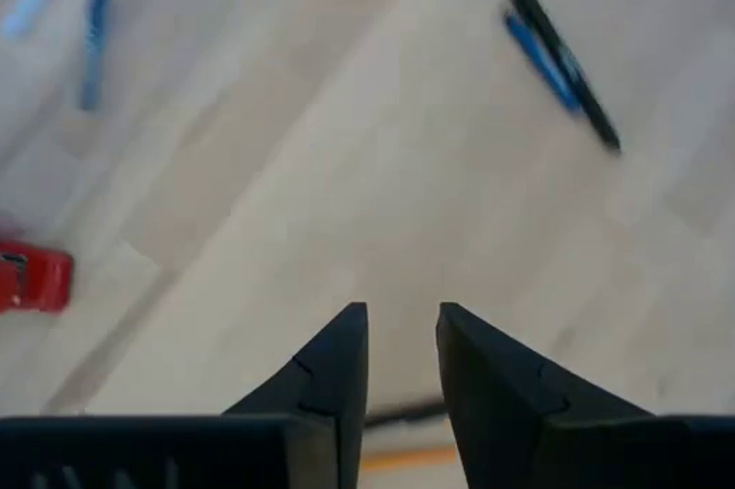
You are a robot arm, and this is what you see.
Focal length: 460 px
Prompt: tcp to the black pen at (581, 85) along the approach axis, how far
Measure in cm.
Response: 23.8cm

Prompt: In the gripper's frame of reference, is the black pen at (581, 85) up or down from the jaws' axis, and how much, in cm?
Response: up: 5.5cm

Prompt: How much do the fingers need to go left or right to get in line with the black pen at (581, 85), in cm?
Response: right: 14.4cm

